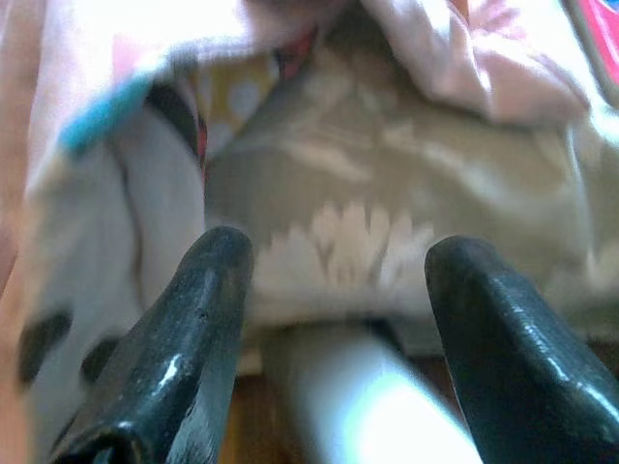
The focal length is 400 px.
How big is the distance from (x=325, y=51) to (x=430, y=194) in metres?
0.080

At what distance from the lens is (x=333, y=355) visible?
0.197 metres

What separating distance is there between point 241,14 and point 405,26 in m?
0.060

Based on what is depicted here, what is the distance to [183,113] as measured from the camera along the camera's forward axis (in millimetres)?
112

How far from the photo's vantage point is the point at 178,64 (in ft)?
0.332

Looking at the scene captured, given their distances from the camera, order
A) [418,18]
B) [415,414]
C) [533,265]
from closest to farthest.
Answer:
[418,18] < [415,414] < [533,265]

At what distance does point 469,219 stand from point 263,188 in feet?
0.317

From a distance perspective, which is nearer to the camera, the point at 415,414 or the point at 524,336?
the point at 524,336

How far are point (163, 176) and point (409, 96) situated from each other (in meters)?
0.116

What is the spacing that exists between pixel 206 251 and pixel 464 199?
13.4 centimetres

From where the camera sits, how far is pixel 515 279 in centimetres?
7.1

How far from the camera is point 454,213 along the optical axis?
181 millimetres

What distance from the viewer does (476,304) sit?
0.073 m

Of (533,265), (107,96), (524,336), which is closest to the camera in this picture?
(524,336)

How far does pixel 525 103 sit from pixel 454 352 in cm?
13.4

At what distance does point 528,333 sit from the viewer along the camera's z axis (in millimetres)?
59

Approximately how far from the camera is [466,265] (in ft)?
0.267

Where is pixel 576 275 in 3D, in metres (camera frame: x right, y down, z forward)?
(0.139, 0.023, 0.200)

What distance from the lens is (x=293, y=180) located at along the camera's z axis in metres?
0.175

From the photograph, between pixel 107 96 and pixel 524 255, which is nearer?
pixel 107 96

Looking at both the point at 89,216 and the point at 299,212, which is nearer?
the point at 89,216

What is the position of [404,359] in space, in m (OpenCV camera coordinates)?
(0.051, 0.067, 0.205)

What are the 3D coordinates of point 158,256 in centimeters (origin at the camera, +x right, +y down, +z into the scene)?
(-4.6, 0.8, 11.9)
